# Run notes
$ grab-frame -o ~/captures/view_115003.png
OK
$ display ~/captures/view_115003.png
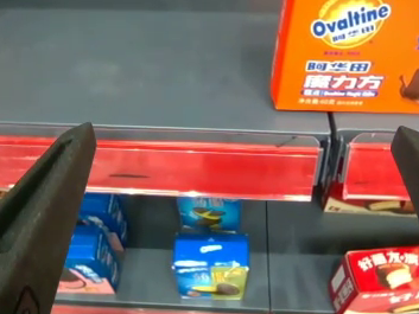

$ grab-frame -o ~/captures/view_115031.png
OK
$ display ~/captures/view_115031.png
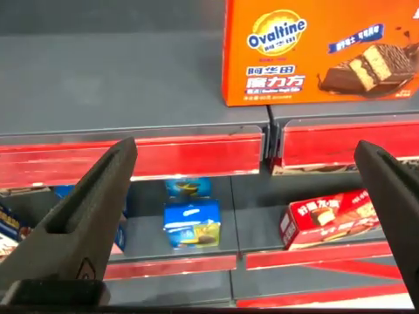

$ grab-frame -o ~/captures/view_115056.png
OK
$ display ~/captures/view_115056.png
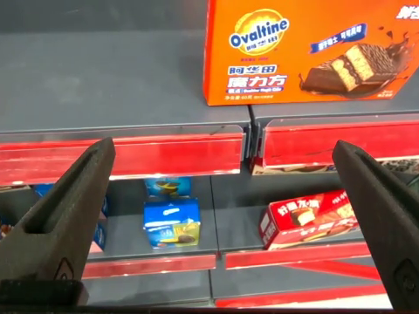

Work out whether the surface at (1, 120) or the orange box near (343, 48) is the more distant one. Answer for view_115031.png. The surface at (1, 120)
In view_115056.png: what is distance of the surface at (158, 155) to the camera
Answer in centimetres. Approx. 25.4 centimetres
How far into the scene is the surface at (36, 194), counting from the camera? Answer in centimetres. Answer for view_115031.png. Approx. 66.4 centimetres
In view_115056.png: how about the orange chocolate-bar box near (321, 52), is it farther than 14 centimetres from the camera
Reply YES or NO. YES
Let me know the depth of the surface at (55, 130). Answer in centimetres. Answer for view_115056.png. Approx. 24.0 centimetres
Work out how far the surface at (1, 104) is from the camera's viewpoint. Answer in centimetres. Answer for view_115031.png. Approx. 26.9 centimetres
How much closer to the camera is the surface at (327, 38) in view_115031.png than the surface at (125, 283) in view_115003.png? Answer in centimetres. 44.3 centimetres
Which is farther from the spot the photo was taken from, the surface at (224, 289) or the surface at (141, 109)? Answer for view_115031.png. The surface at (224, 289)
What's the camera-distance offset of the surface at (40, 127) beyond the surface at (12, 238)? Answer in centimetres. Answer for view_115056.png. Approx. 16.9 centimetres
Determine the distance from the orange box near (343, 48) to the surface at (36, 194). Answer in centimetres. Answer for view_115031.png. Approx. 68.8 centimetres
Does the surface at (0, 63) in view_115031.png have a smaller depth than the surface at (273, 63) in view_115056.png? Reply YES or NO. NO
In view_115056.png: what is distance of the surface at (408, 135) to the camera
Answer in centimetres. Approx. 26.8 centimetres
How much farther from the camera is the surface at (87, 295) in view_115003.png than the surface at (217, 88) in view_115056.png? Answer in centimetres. 39.2 centimetres
